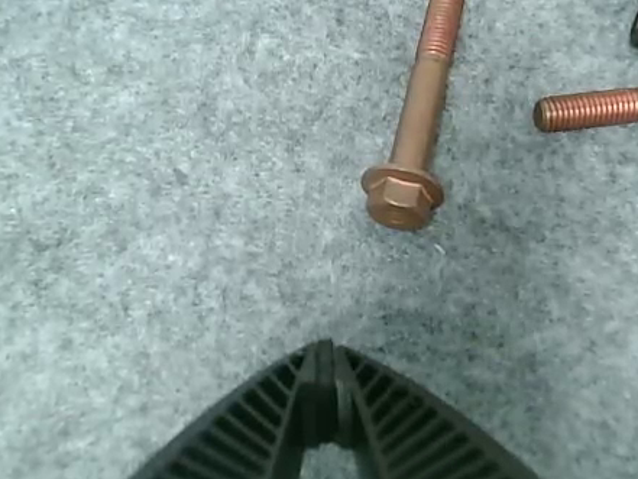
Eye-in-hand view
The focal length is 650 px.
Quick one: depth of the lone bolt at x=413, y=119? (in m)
0.168m or so.
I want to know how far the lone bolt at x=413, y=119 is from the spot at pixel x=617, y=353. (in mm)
About 79mm.
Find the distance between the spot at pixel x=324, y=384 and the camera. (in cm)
Depth: 11.9cm.
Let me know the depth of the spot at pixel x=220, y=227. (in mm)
168mm from the camera.
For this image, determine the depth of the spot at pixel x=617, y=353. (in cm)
The depth is 16.0cm.
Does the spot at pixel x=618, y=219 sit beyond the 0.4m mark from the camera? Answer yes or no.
no
